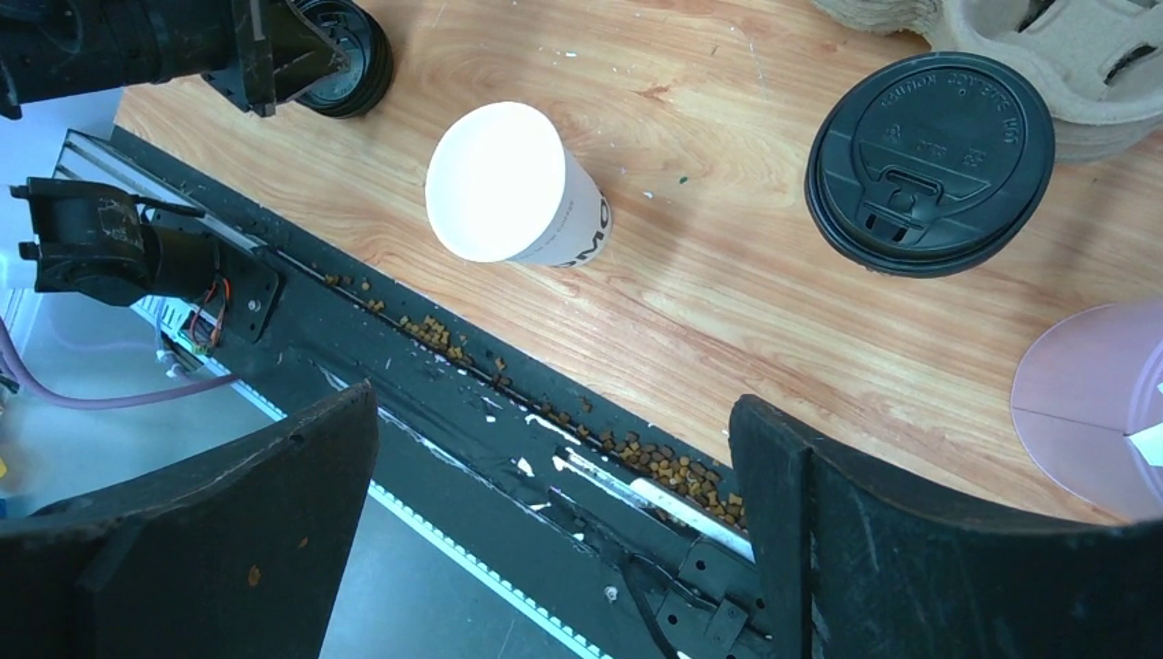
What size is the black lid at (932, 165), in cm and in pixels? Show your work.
True size ≈ 8.5 cm
Edges: (839, 103), (1022, 225)
Size in the image = √((1022 − 839)² + (225 − 103)²) = 220 px
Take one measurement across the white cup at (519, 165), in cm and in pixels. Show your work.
True size ≈ 8.4 cm
Edges: (515, 260), (523, 104)
Size in the image = √((523 − 515)² + (260 − 104)²) = 156 px
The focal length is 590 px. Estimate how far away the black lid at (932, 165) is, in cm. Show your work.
Distance from the camera = focal length × true size / size in the image = 590 × 8.5 / 220 = 22.8 cm
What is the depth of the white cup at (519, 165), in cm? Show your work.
Distance from the camera = focal length × true size / size in the image = 590 × 8.4 / 156 = 31.8 cm
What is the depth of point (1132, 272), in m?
0.296
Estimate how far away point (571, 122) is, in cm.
42.7
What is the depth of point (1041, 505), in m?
0.306
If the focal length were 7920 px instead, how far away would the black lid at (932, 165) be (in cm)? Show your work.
Distance from the camera = focal length × true size / size in the image = 7920 × 8.5 / 220 = 306.0 cm
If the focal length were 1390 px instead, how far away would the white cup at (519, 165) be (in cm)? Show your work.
Distance from the camera = focal length × true size / size in the image = 1390 × 8.4 / 156 = 74.8 cm
